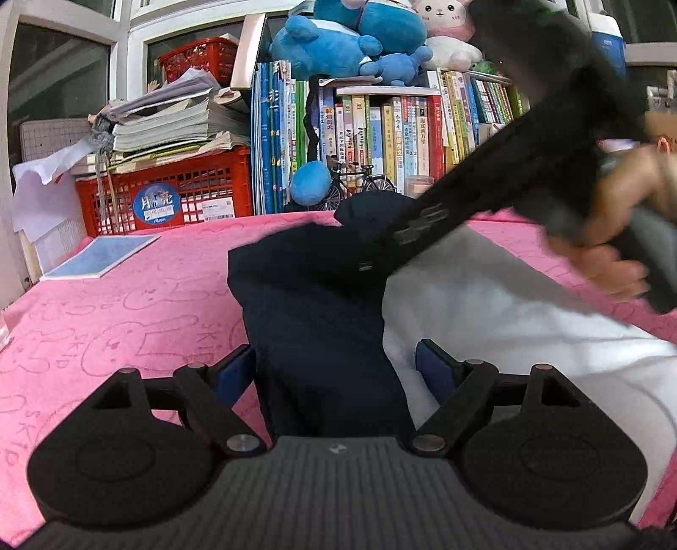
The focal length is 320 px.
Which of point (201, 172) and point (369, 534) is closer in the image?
point (369, 534)

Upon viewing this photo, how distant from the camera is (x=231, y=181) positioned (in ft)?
1.61

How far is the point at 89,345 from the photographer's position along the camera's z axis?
0.639 feet

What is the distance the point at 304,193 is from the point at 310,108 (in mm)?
157

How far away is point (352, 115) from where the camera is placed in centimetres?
52.2

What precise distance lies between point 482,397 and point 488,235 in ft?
1.31

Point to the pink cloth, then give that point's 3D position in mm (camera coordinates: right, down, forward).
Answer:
(127, 317), at (-189, 40, 238)

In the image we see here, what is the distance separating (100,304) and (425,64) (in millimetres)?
670

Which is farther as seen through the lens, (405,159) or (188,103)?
(405,159)

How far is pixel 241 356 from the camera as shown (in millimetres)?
117

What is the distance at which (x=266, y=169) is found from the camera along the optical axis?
506 mm

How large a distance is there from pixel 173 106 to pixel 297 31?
239mm

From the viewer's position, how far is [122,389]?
2.93 inches

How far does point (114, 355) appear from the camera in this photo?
18.8 centimetres

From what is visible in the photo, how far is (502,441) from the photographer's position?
53 millimetres

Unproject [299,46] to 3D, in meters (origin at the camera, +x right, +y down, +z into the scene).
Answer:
(-0.066, -0.393, 0.441)

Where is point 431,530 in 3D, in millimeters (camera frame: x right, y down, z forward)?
(15, 41, 36)

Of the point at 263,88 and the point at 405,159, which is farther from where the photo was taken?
the point at 405,159

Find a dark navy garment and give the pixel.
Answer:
[309, 296]

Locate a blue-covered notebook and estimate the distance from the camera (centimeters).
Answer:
(102, 256), 39.8 centimeters
